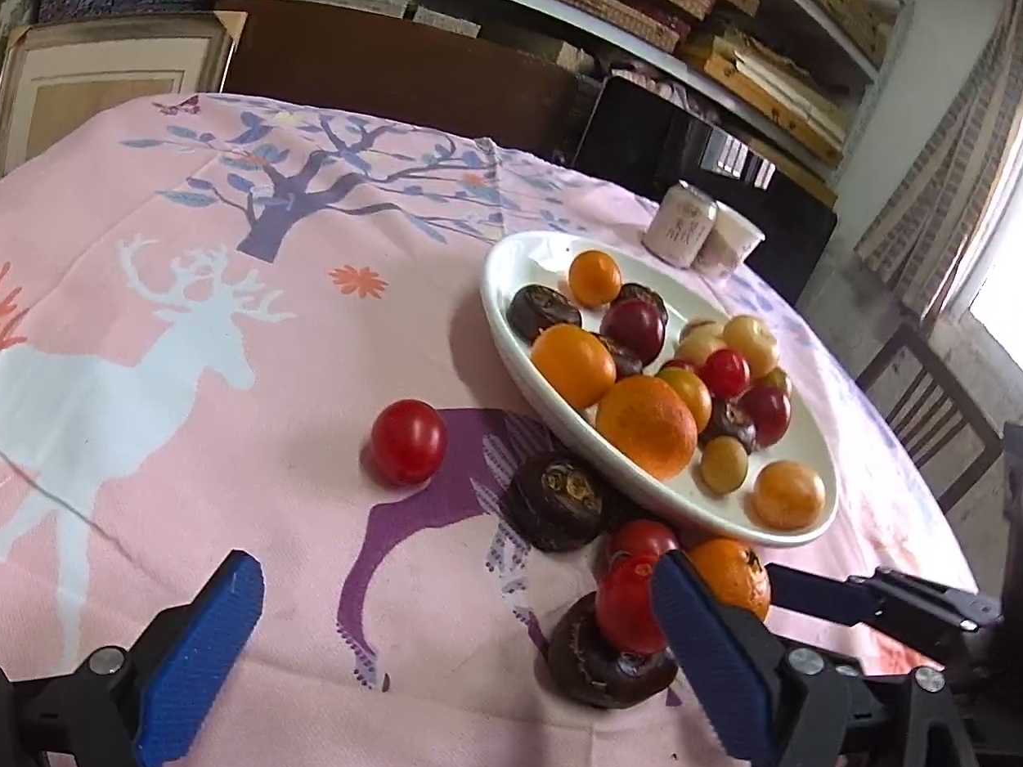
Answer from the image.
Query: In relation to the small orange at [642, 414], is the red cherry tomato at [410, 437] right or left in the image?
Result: left
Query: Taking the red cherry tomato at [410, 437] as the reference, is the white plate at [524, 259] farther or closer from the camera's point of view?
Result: farther
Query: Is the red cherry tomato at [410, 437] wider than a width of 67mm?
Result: no
